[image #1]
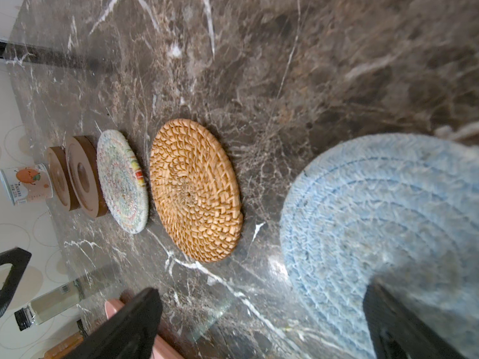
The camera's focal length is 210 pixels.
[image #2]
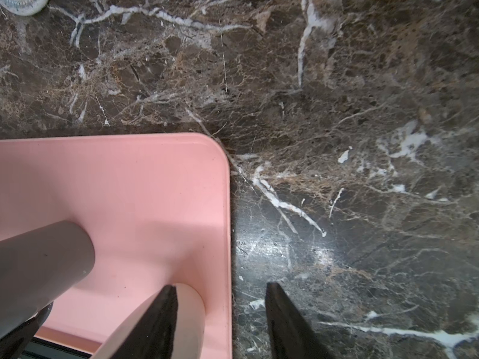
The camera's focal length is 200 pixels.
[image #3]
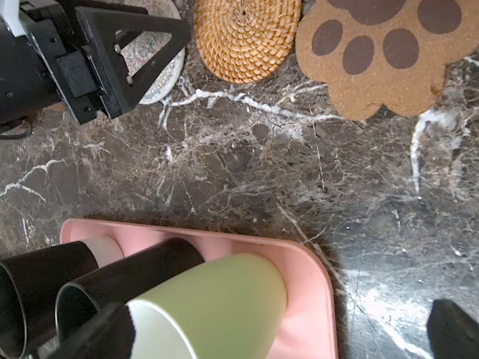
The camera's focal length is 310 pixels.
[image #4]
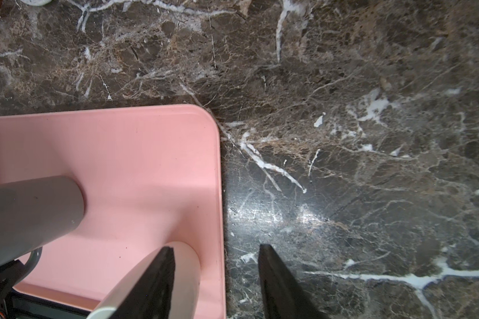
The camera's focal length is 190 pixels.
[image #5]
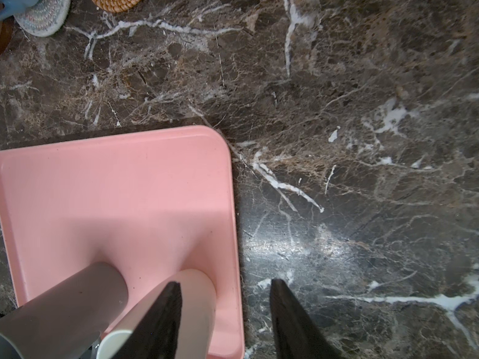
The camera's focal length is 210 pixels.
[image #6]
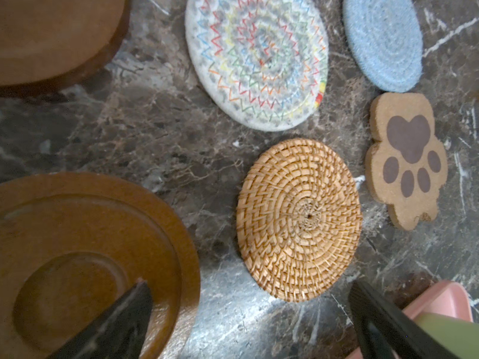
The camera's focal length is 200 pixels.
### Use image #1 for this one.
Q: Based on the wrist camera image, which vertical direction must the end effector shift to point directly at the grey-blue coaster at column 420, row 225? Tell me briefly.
Up, toward the grey-blue coaster at column 420, row 225.

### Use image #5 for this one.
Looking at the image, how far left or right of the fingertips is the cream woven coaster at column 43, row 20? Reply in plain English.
0.228 m to the left to line up with the cream woven coaster at column 43, row 20.

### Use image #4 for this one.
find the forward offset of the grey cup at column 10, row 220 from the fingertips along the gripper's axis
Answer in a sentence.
I'd say 0.074 m.

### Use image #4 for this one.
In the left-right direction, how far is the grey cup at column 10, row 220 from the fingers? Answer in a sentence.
It comes to 0.193 m to the left.

